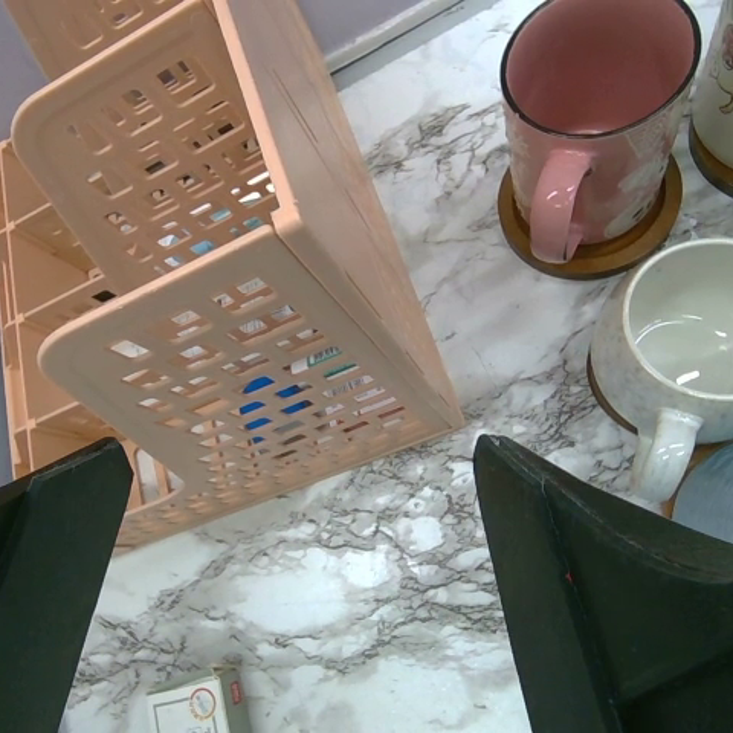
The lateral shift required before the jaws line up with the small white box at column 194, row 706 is 74 millimeters left.
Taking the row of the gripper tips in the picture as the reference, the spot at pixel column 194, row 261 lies above it.
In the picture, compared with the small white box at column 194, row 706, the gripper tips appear higher.
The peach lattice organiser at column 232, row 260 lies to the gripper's left.
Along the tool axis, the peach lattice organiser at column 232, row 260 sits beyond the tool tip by 31 millimeters.
